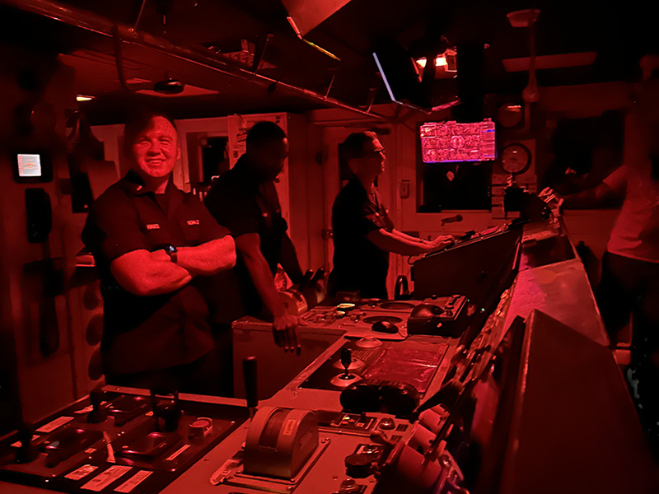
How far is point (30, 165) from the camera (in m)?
3.088
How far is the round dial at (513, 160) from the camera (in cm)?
495.7
